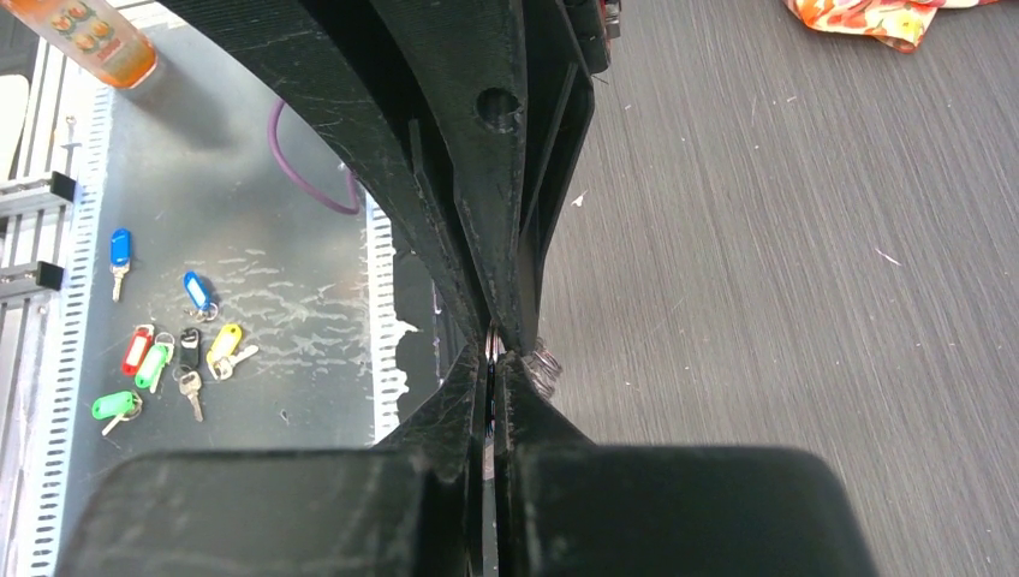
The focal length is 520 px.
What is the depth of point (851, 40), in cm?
54.1
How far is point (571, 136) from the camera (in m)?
0.146
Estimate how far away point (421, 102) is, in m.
0.103
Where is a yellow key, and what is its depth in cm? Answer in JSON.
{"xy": [227, 339], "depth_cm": 54.3}
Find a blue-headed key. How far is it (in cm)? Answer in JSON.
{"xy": [121, 235], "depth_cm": 59.7}
